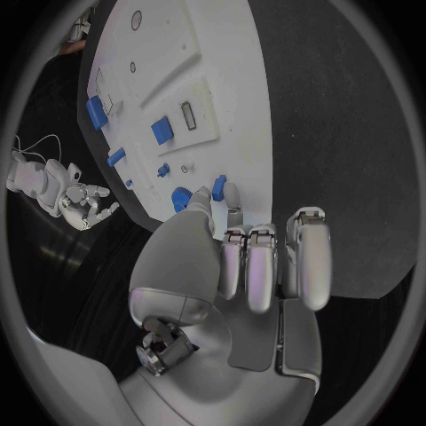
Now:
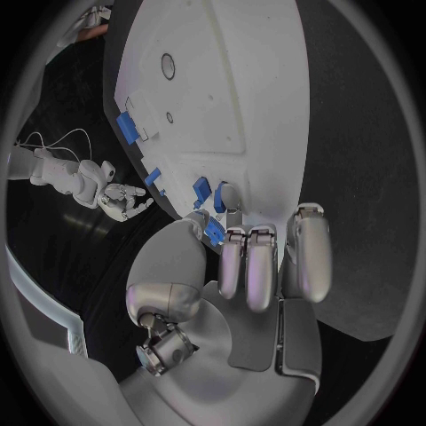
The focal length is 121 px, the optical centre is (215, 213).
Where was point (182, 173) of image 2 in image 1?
[144, 138]
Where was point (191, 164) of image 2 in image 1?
[151, 113]
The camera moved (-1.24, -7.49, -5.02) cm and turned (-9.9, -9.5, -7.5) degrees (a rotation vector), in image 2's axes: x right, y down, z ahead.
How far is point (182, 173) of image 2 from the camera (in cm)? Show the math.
Match in image 1: (144, 138)
Lens distortion: too large to triangulate
Estimated depth: about 19.9 cm
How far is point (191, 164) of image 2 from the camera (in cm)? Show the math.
Match in image 1: (151, 113)
Lens distortion: too large to triangulate
Estimated depth: about 16.1 cm
